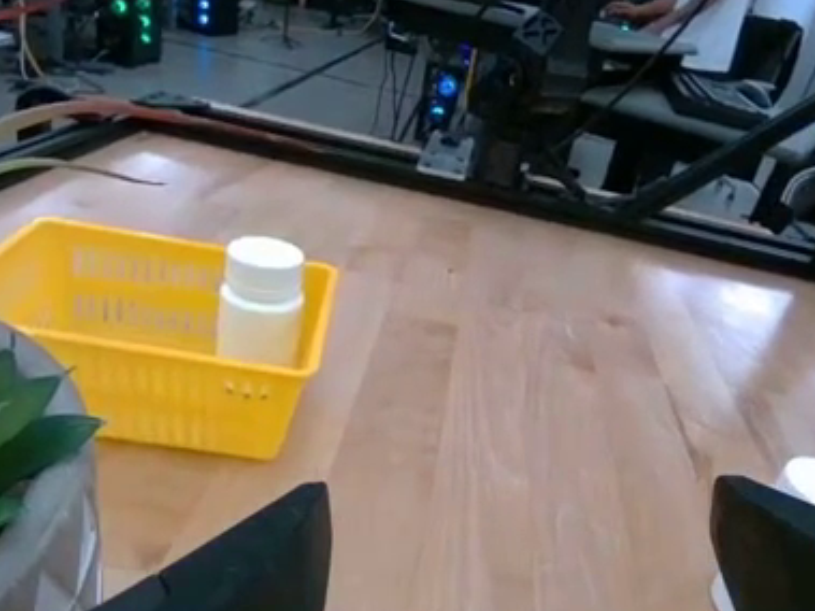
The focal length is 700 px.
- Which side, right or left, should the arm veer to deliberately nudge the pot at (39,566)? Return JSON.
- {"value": "left"}
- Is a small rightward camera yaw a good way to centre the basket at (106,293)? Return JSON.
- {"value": "no"}
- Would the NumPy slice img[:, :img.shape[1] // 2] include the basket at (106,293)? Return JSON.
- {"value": "yes"}
